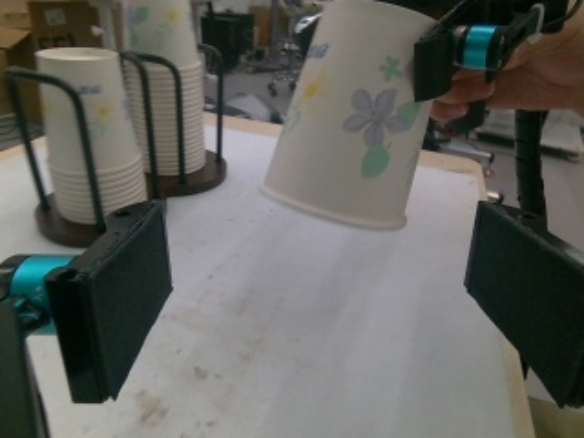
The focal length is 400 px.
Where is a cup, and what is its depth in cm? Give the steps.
Position in the image: (340, 172)
Opposite edges: (296, 93), (424, 129)
Apparent span = sqrt((424 - 296)^2 + (129 - 93)^2) = 133 px
Real span ≈ 5.3 cm
Depth = focal length * real span / apparent span = 400 * 5.3 / 133 = 15.9 cm
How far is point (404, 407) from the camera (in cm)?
20.8
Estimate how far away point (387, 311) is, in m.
0.27
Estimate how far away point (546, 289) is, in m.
0.08
